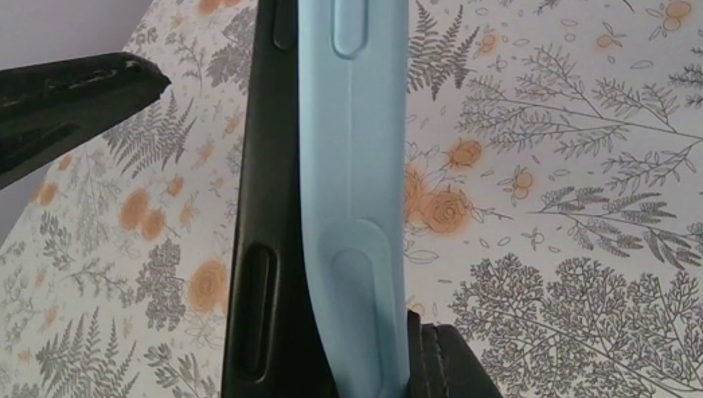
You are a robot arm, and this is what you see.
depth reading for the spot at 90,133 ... 120 millimeters.
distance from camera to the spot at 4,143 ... 122 millimeters.
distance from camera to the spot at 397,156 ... 64 millimeters.
